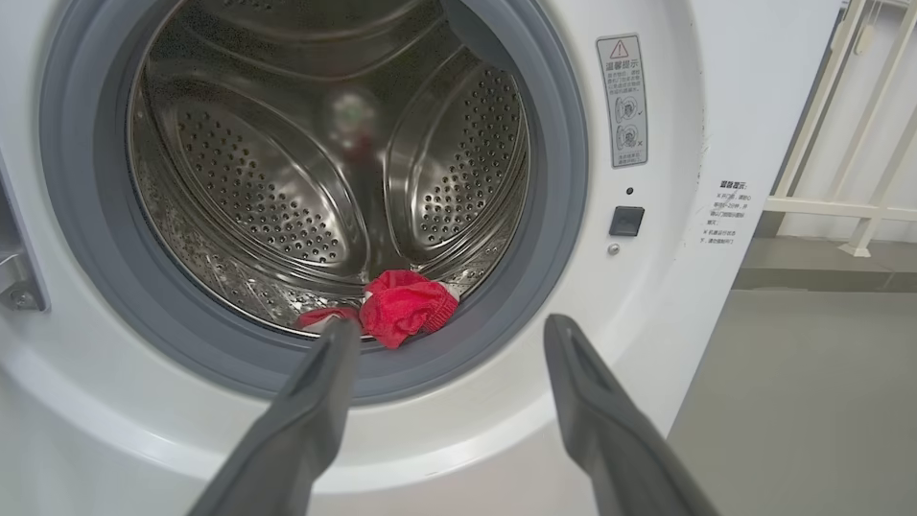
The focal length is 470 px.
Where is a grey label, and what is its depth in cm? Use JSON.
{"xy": [618, 50], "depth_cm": 28.3}
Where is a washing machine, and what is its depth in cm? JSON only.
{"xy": [192, 117], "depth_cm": 59.9}
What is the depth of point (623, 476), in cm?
6.7
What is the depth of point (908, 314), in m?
1.346
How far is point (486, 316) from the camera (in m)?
0.373
